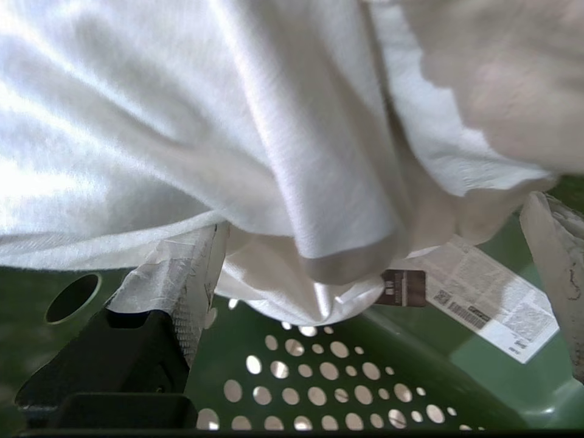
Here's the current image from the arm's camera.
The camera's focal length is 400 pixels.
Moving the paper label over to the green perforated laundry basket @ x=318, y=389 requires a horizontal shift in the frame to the left.
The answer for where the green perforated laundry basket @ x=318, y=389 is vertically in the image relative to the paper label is down.
